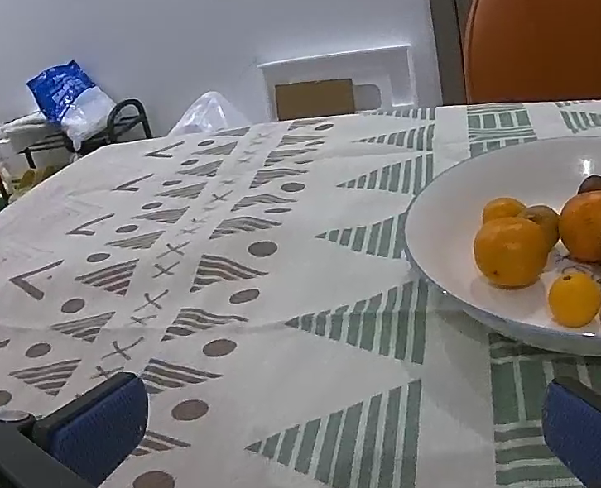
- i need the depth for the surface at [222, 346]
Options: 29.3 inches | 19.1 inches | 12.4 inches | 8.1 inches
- 12.4 inches
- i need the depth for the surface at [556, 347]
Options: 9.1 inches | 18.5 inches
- 9.1 inches
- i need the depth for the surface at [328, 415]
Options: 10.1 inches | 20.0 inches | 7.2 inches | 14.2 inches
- 10.1 inches
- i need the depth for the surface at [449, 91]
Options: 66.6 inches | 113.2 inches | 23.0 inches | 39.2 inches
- 66.6 inches
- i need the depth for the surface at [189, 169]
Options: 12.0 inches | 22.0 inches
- 22.0 inches
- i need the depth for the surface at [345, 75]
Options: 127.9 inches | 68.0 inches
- 68.0 inches
